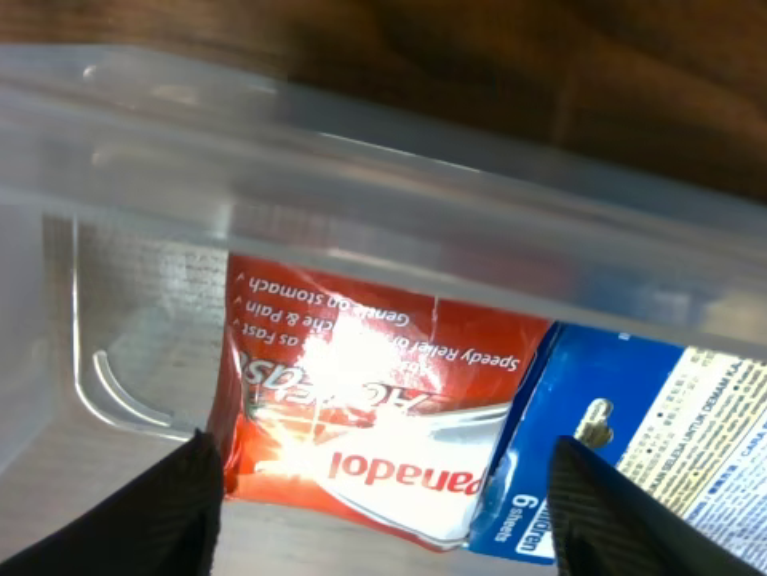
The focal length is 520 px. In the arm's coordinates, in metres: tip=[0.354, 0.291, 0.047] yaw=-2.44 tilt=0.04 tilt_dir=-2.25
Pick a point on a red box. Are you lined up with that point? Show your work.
Red box: pixel (360, 418)
Going straight down, the gripper lands at: (381, 419)
Offset right in the image ≈ -0.005 m
Offset up in the image ≈ 0.000 m
Image right, in the arm's axes = (cos(yaw), sin(yaw)) = (cos(-2.44), sin(-2.44)) = (-0.764, -0.645)
Image up, in the arm's axes = (-sin(yaw), cos(yaw)) = (0.645, -0.764)
Move = offset right × image right + offset up × image up = -0.005 × (-0.764, -0.645) + 0.000 × (0.645, -0.764) = (0.004, 0.003) m
Target = tip + move = (0.354, 0.291) + (0.004, 0.003) = (0.358, 0.294) m
Distance to move = √(0.004² + 0.003²) = 0.005 m
Lined up (within 0.02 m)? 0.005 < 0.02, so yes
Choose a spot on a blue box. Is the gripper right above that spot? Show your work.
Blue box: pixel (710, 448)
Going straight down, the gripper lands at: (381, 419)
Offset right in the image ≈ 0.086 m
Offset up in the image ≈ -0.023 m
Image right, in the arm's axes = (cos(yaw), sin(yaw)) = (cos(-2.44), sin(-2.44)) = (-0.764, -0.645)
Image up, in the arm's axes = (-sin(yaw), cos(yaw)) = (0.645, -0.764)
Move = offset right × image right + offset up × image up = 0.086 × (-0.764, -0.645) + (-0.023) × (0.645, -0.764) = (-0.081, -0.038) m
Target = tip + move = (0.354, 0.291) + (-0.081, -0.038) = (0.273, 0.253) m
Distance to move = √((-0.081)² + (-0.038)²) = 0.089 m
Lined up (within 0.02 m)? 0.089 ≥ 0.02, so no
